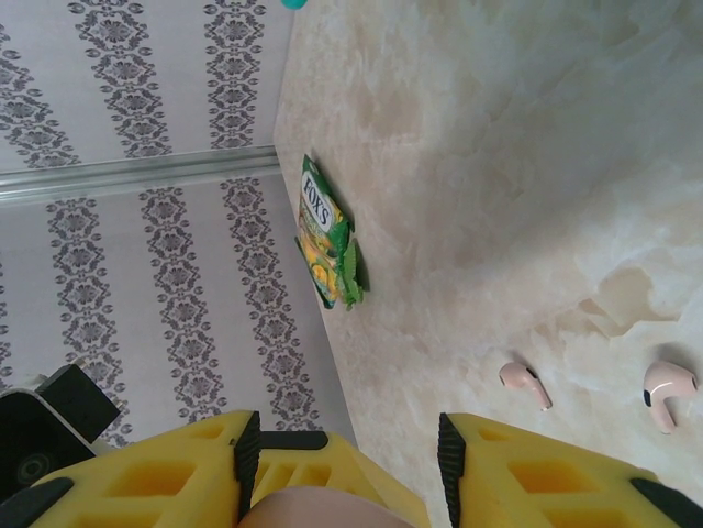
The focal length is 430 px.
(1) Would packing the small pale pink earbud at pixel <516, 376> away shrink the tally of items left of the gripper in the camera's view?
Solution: no
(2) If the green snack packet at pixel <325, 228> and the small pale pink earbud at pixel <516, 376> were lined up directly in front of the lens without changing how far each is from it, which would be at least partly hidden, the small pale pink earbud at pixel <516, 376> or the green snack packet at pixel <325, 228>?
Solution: the green snack packet
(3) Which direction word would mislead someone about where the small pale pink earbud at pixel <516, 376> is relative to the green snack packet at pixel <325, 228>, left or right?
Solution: left
